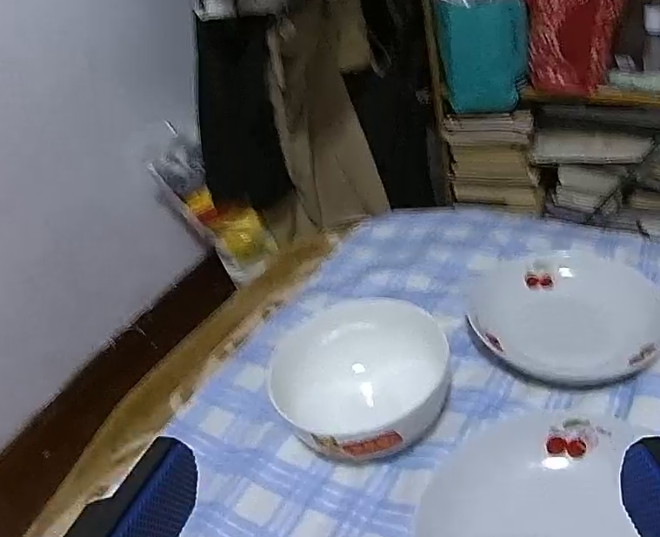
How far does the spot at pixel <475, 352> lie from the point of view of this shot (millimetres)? Around 448 mm
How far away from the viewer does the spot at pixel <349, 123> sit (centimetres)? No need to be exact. Around 117 cm
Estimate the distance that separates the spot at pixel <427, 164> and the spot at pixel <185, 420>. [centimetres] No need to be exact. Around 95 cm
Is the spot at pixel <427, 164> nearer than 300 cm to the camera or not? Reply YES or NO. YES
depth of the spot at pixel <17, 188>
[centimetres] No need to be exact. Around 98 cm
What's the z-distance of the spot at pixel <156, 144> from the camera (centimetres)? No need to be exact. Around 122 cm
